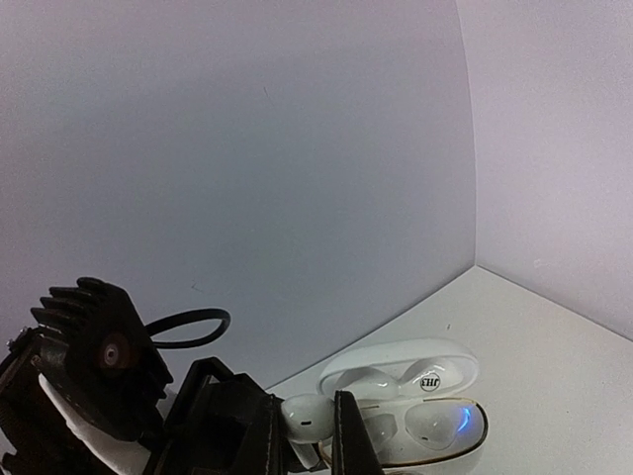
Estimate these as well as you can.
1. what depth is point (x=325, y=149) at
About 459 mm
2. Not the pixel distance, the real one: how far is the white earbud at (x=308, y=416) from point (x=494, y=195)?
About 665 mm
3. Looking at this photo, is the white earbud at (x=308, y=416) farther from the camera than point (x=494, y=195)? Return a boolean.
False
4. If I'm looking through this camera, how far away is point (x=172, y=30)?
About 317 mm
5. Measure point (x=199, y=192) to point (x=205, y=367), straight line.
About 273 mm
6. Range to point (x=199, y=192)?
About 393 mm
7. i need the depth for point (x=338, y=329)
About 568 mm
